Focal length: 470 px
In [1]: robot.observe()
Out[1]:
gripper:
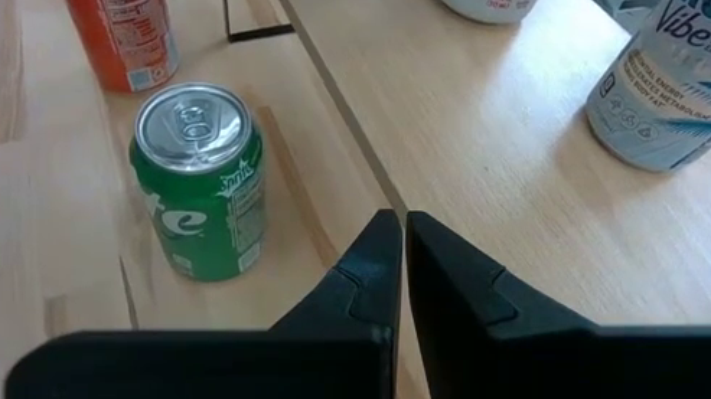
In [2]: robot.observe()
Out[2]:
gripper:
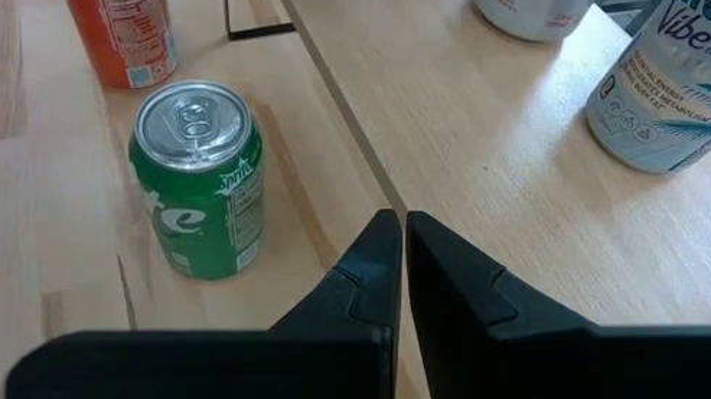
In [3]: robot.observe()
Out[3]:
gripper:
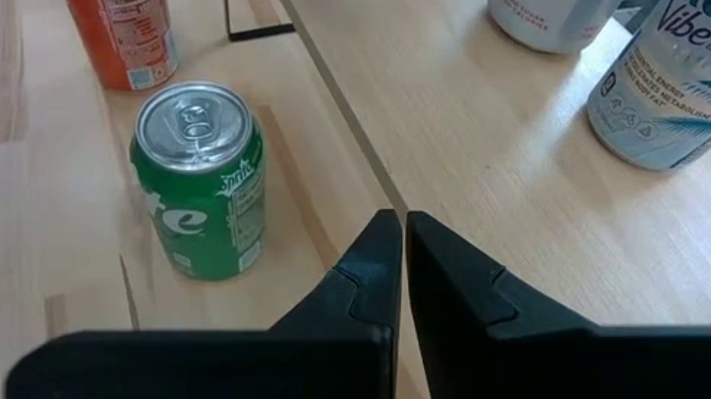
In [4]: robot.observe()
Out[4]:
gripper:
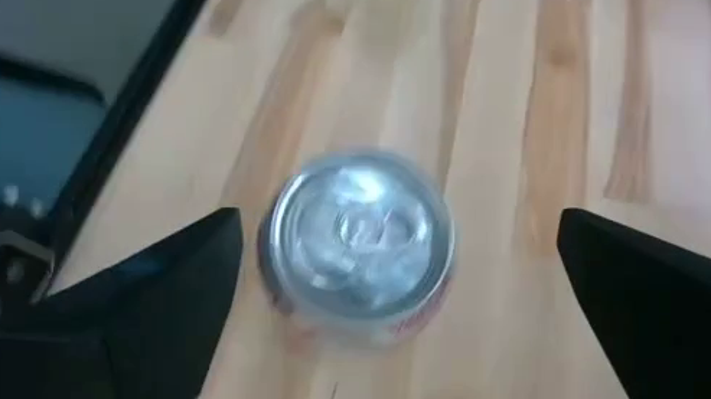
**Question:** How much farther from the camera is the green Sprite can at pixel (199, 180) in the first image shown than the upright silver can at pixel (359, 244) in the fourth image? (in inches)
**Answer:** 2.8 in

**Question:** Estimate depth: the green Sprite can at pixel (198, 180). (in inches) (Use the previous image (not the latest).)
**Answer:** ~8.3 in

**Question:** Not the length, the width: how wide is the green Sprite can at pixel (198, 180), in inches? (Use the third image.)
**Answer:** ~2.2 in

